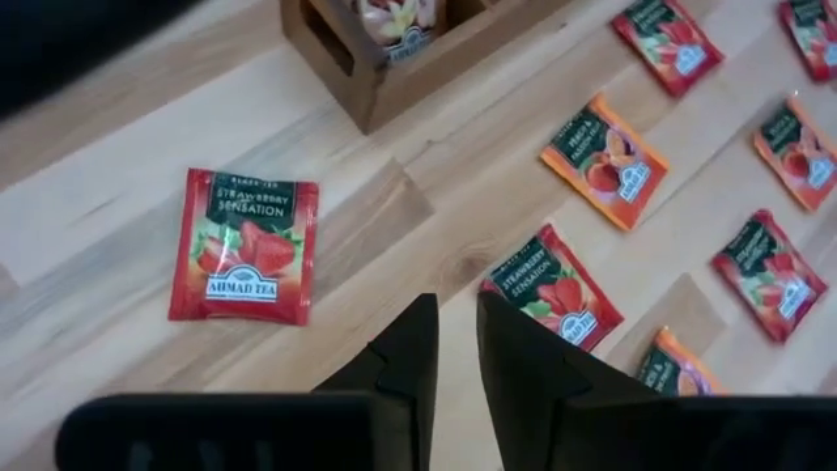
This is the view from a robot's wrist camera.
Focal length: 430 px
Range to the red sachet at column 249, row 229?
Answer: ~0.213 m
Any idea how wide the red sachet at column 249, row 229 is?
Answer: ~0.063 m
How far would I have to move to get from the red sachet at column 249, row 229 to the wooden tray at column 375, row 89 in a straight line?
Answer: ~0.094 m
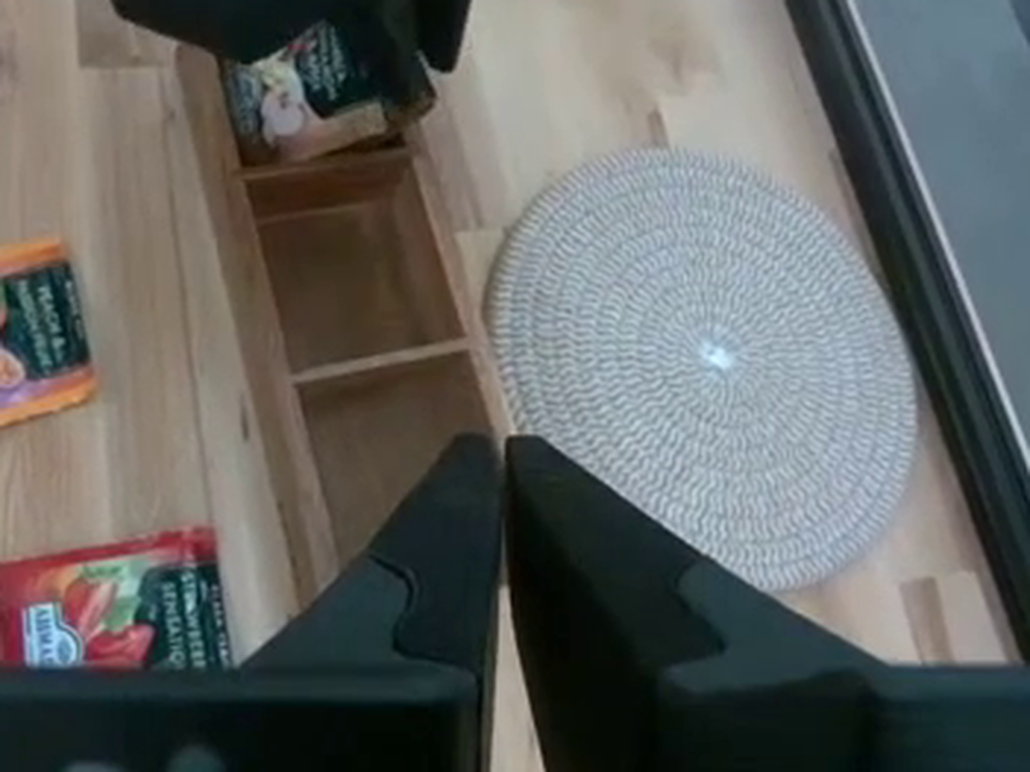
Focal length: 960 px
Range to the woven disc at column 702, row 356?
Answer: ~0.401 m
Any idea how wide the dark label at column 42, row 336 is?
Answer: ~0.027 m
How far would I have to move to get from the woven disc at column 702, row 356 to the dark label at column 42, row 336 in a straight line?
Answer: ~0.263 m
